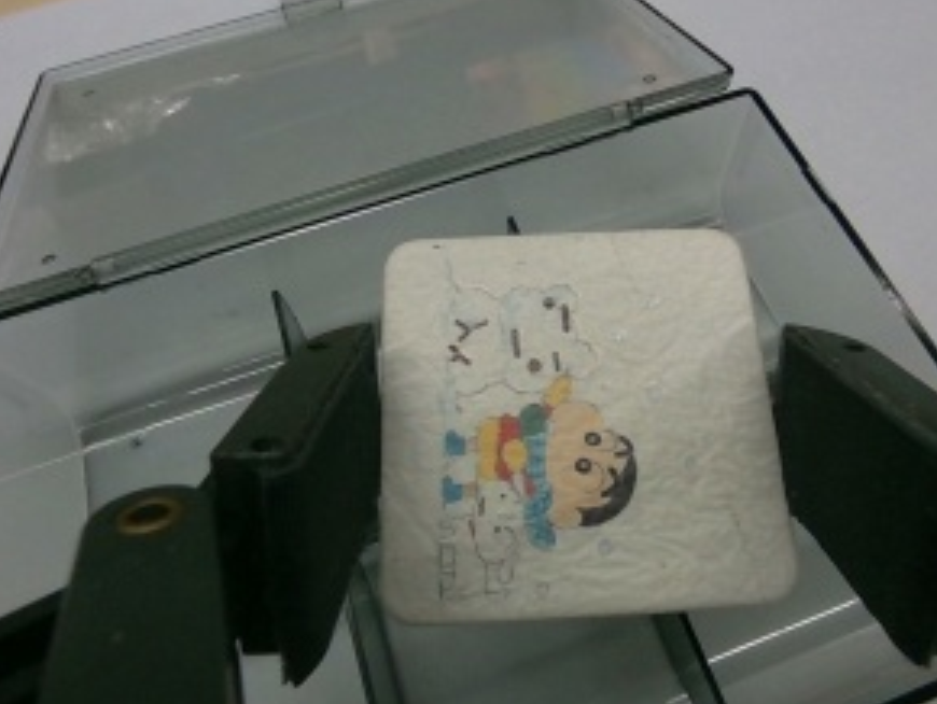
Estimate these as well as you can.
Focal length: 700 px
[request] Let's figure out how wide the small white card is. (in millimetres) No need to be exact. Say it as you would aloud.
[reply] forty-nine millimetres
[request] I'd like to know which is nearer the camera: the small white card or the box.
[reply] the small white card
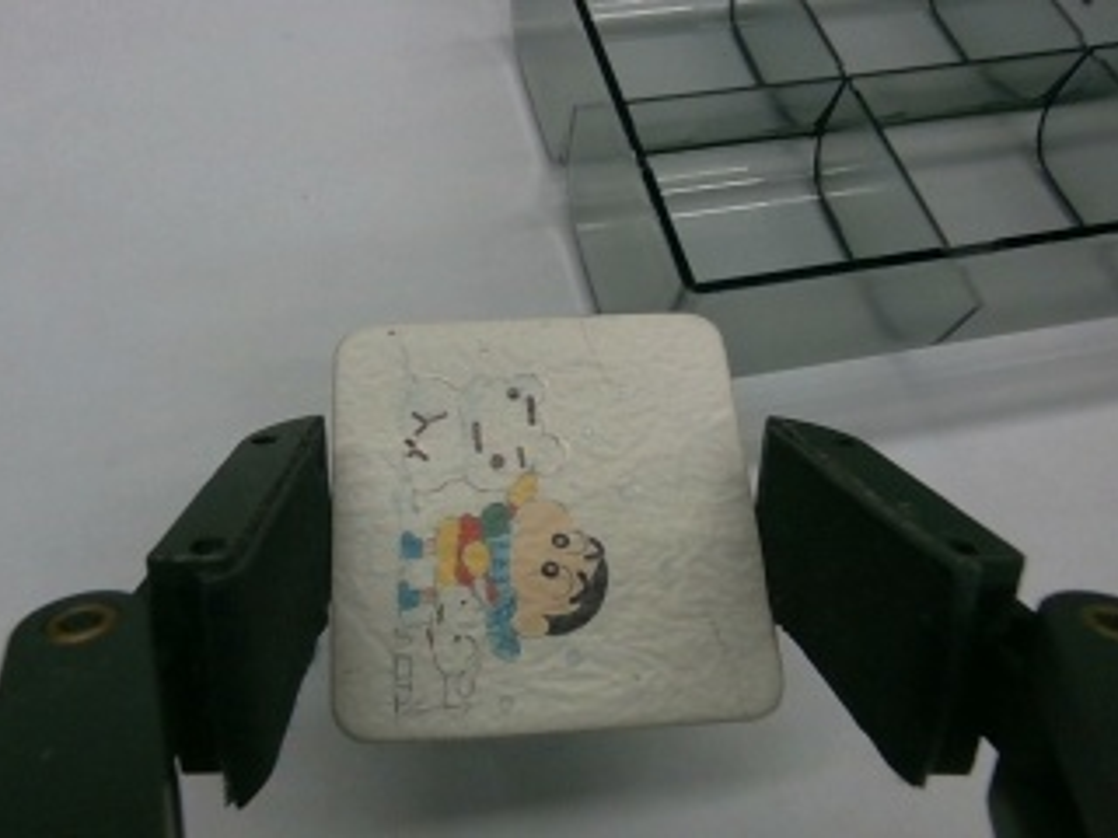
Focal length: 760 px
[request] Let's figure out how wide the square white card is. (in millimetres) No need to be exact. Say it as you would aloud.
[reply] forty-nine millimetres
